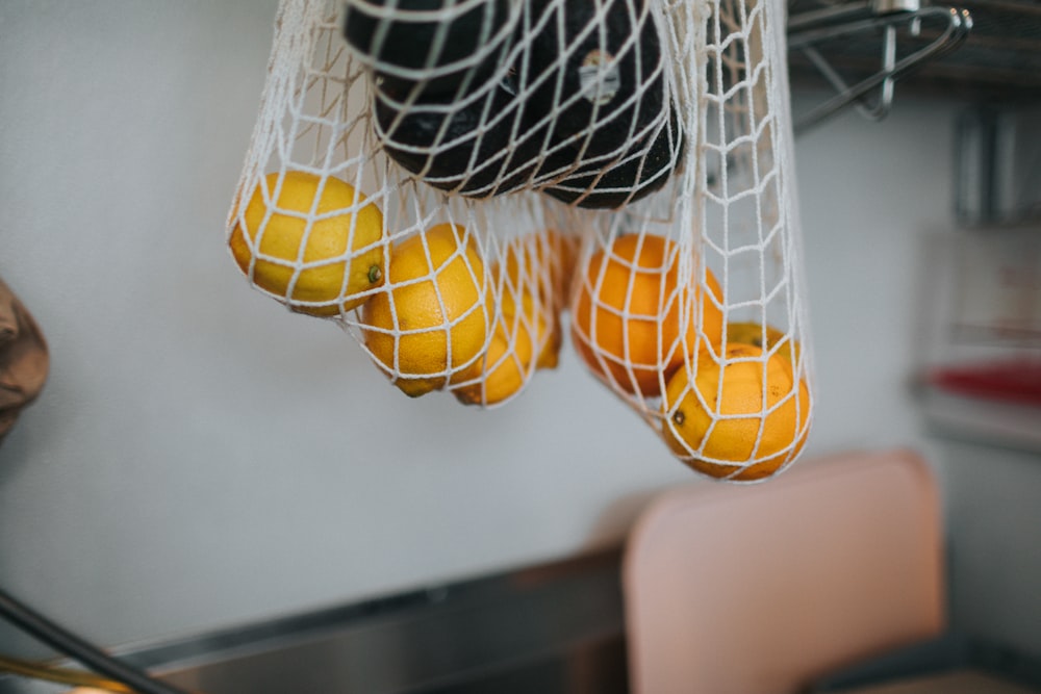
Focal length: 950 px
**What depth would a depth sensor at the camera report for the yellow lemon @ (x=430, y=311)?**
Maybe 0.448 m.

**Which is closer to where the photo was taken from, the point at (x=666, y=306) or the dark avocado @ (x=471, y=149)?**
The dark avocado @ (x=471, y=149) is closest.

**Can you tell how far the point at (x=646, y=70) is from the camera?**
Somewhere near 0.409 m.

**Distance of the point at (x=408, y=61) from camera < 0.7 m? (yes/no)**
Yes

